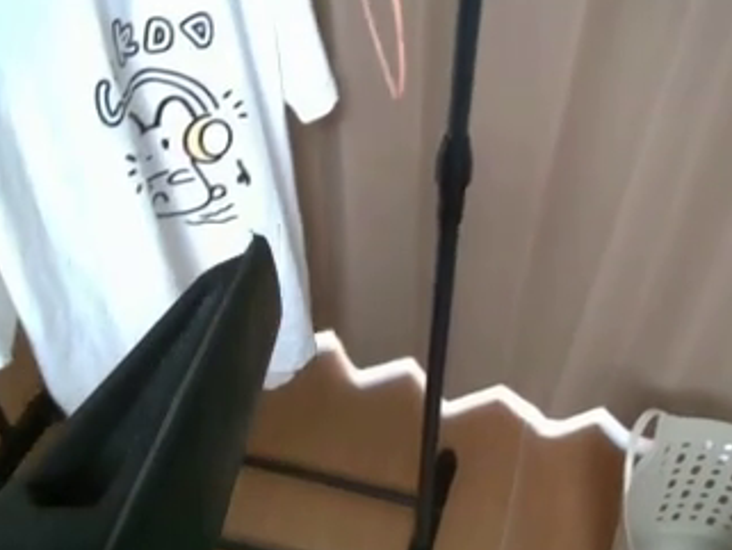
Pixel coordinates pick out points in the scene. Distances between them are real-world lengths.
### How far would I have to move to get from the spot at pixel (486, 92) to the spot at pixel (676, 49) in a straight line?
approx. 25.9 cm

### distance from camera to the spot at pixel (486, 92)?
approx. 101.6 cm

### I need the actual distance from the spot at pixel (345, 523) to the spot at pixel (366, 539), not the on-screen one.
approx. 4.5 cm

